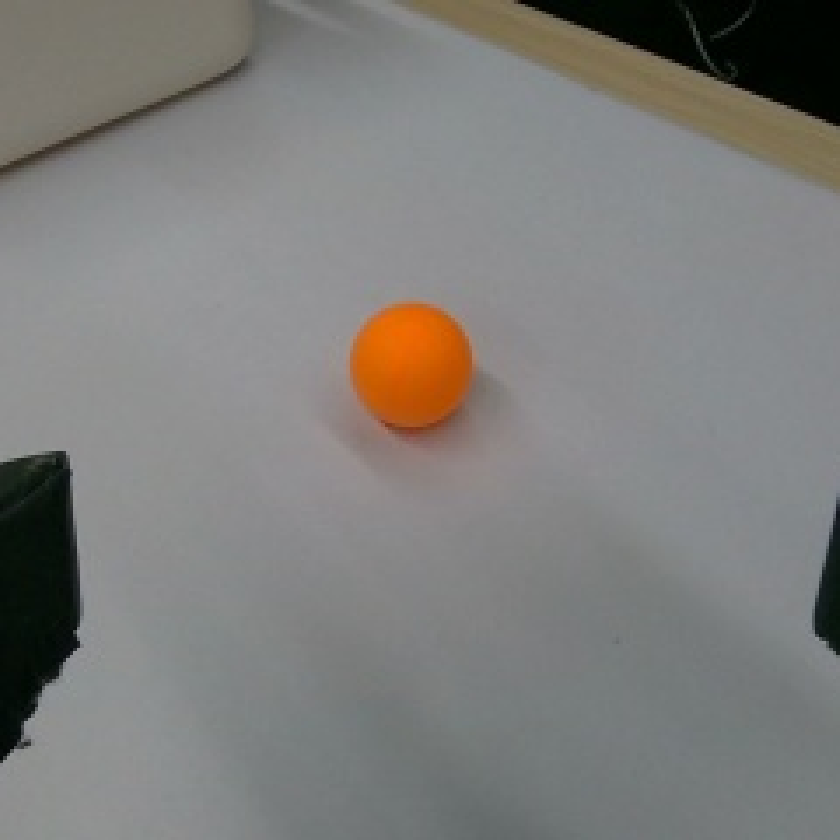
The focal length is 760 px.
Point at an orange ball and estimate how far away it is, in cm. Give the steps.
Pixel: (411, 351)
Edges: (370, 323), (454, 407)
Size in pixels = sqrt((454 - 370)**2 + (407 - 323)**2) = 119 px
Real size ~ 3.7 cm
Distance from the camera = focal length * real size / size in pixels = 760 * 3.7 / 119 = 23.6 cm
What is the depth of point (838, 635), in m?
0.08
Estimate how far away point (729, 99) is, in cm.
43.8
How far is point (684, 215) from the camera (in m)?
0.33
